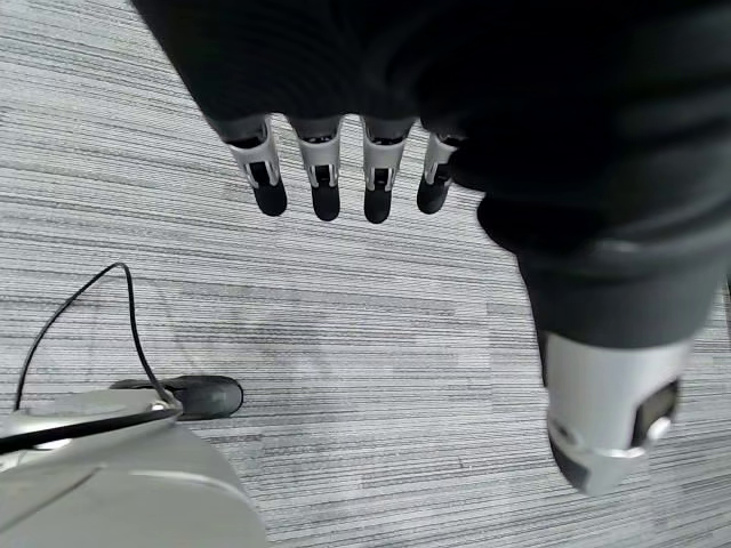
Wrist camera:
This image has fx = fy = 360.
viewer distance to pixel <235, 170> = 64 centimeters
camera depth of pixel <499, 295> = 82 centimeters
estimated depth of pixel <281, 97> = 8 centimeters
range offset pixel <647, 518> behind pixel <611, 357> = 85 centimeters
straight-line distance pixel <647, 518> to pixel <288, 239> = 111 centimeters
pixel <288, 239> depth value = 66 centimeters
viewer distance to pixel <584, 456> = 8 centimeters
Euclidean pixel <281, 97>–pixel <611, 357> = 8 centimeters
